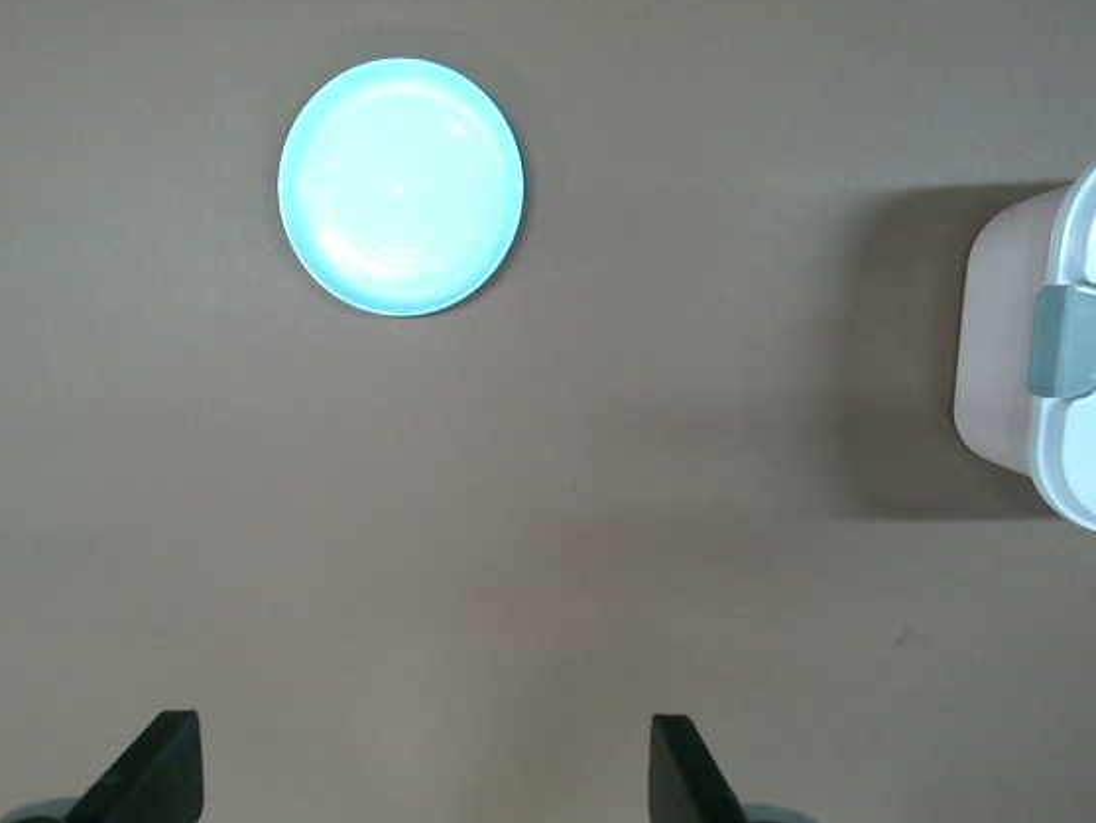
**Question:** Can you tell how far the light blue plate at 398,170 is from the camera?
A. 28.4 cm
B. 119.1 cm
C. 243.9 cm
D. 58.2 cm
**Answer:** D

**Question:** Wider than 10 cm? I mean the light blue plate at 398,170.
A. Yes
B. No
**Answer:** A

